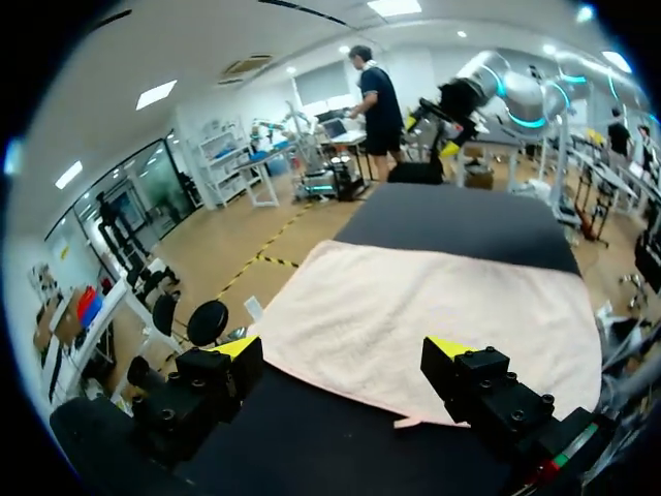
Comparing how far the surface at 167,162 and the towel @ 434,311 are from the camera, the farther is the surface at 167,162.
Comparing the surface at 341,183 and the surface at 433,402, the smaller distance from the camera belongs to the surface at 433,402.
Between the surface at 344,425 and the surface at 507,300, the object deeper in the scene is the surface at 507,300.
In camera coordinates, the surface at 323,185 has a depth of 242 cm.
The surface at 232,95 appears at a camera distance of 276 cm.
Straight-line distance, the surface at 344,425 to the towel @ 434,311: 24 cm.
The distance of the surface at 341,183 from the surface at 167,162 is about 337 cm.
